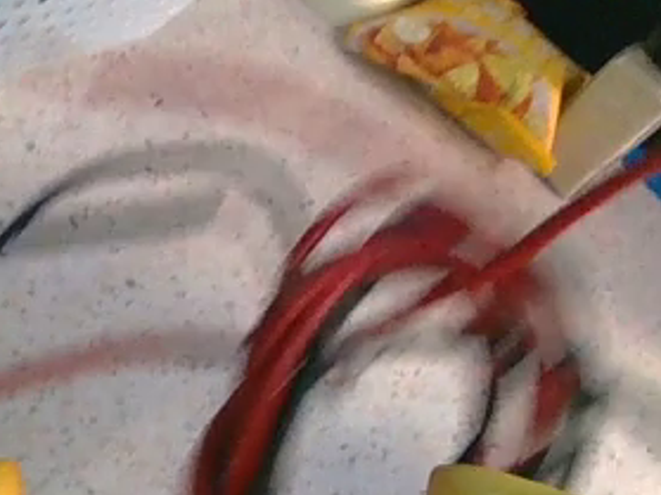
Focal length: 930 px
**Can you tell how much farther the camera is from the spot at x=475, y=79 than from the spot at x=34, y=271?**
19 centimetres

**So how far away from us is the spot at x=152, y=214 in this picture?**
36 centimetres

**Would you say the spot at x=584, y=261 is behind the spot at x=91, y=219, depth-wise, from the camera's view? Yes or no?**
yes

**How far is the spot at x=62, y=107 from where the picture was taken?**
37 centimetres

